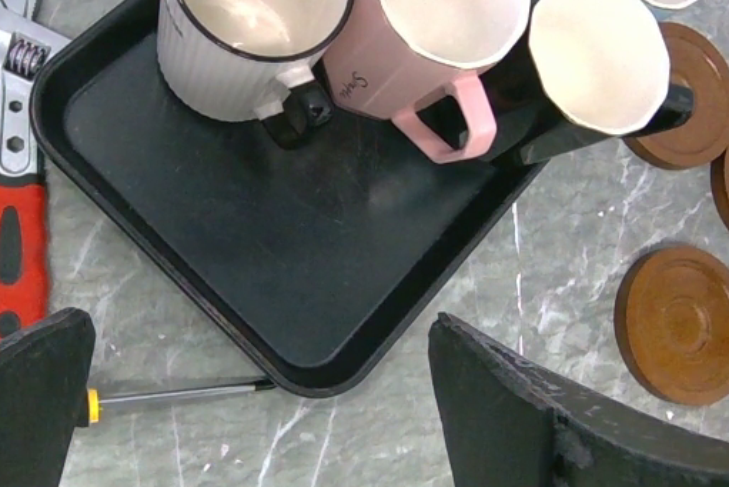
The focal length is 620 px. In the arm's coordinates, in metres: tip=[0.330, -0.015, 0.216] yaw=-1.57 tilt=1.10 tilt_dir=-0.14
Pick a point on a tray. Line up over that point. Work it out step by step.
Tray: pixel (311, 239)
Where the gripper would land: (176, 347)
Error right in the image ≈ 0.077 m
Error up in the image ≈ 0.065 m
Image right, in the arm's axes = (cos(yaw), sin(yaw)) = (cos(-1.57), sin(-1.57)) = (0.001, -1.000)
Image up, in the arm's axes = (-sin(yaw), cos(yaw)) = (1.000, 0.001)
Move = error right × image right + error up × image up = 0.077 × (0.001, -1.000) + 0.065 × (1.000, 0.001) = (0.065, -0.077) m
New position = tip + move = (0.330, -0.015) + (0.065, -0.077) = (0.395, -0.092) m
Distance to move = √(0.065² + (-0.077)²) = 0.101 m
Lined up already (within 0.02 m)? 0.101 ≥ 0.02, so no
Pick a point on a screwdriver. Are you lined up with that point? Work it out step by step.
Screwdriver: pixel (126, 402)
Where the gripper would land: (176, 347)
Error right in the image ≈ -0.026 m
Error up in the image ≈ -0.030 m
Image right, in the arm's axes = (cos(yaw), sin(yaw)) = (cos(-1.57), sin(-1.57)) = (0.001, -1.000)
Image up, in the arm's axes = (-sin(yaw), cos(yaw)) = (1.000, 0.001)
Move = error right × image right + error up × image up = -0.026 × (0.001, -1.000) + (-0.030) × (1.000, 0.001) = (-0.030, 0.026) m
New position = tip + move = (0.330, -0.015) + (-0.030, 0.026) = (0.300, 0.011) m
Distance to move = √((-0.030)² + 0.026²) = 0.040 m
Lined up (within 0.02 m)? 0.040 ≥ 0.02, so no
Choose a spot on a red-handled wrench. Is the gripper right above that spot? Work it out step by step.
Red-handled wrench: pixel (17, 44)
Where the gripper would land: (176, 347)
Error right in the image ≈ -0.094 m
Error up in the image ≈ 0.158 m
Image right, in the arm's axes = (cos(yaw), sin(yaw)) = (cos(-1.57), sin(-1.57)) = (0.001, -1.000)
Image up, in the arm's axes = (-sin(yaw), cos(yaw)) = (1.000, 0.001)
Move = error right × image right + error up × image up = -0.094 × (0.001, -1.000) + 0.158 × (1.000, 0.001) = (0.158, 0.094) m
New position = tip + move = (0.330, -0.015) + (0.158, 0.094) = (0.488, 0.079) m
Distance to move = √(0.158² + 0.094²) = 0.184 m
Lined up (within 0.02 m)? 0.184 ≥ 0.02, so no
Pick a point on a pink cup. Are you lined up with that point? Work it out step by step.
Pink cup: pixel (437, 23)
Where the gripper would land: (176, 347)
Error right in the image ≈ 0.110 m
Error up in the image ≈ 0.155 m
Image right, in the arm's axes = (cos(yaw), sin(yaw)) = (cos(-1.57), sin(-1.57)) = (0.001, -1.000)
Image up, in the arm's axes = (-sin(yaw), cos(yaw)) = (1.000, 0.001)
Move = error right × image right + error up × image up = 0.110 × (0.001, -1.000) + 0.155 × (1.000, 0.001) = (0.155, -0.110) m
New position = tip + move = (0.330, -0.015) + (0.155, -0.110) = (0.485, -0.125) m
Distance to move = √(0.155² + (-0.110)²) = 0.190 m
Lined up (within 0.02 m)? 0.190 ≥ 0.02, so no
